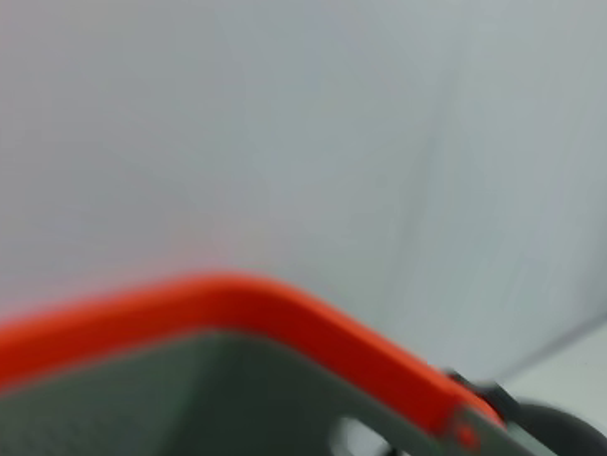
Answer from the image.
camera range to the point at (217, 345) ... 17.4 inches
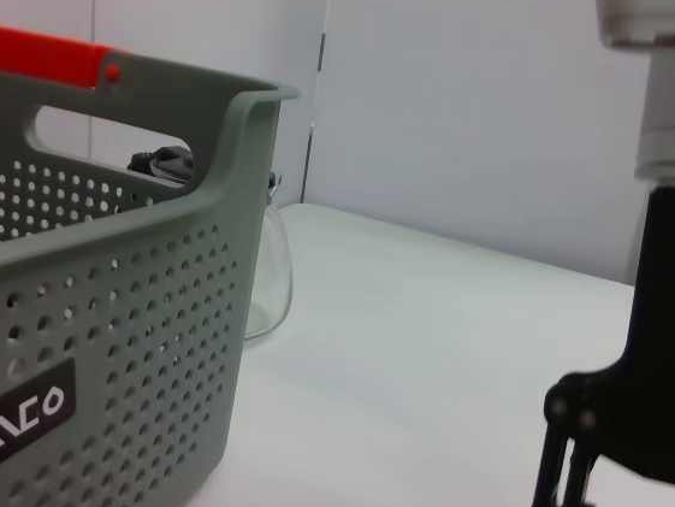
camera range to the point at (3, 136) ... 16.5 inches
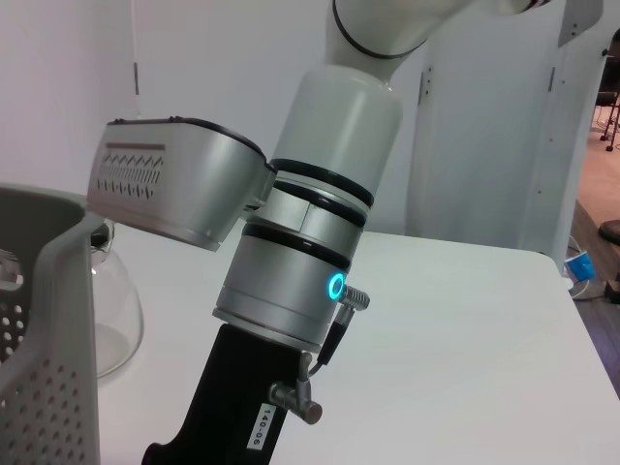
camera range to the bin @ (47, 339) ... 9.8 inches
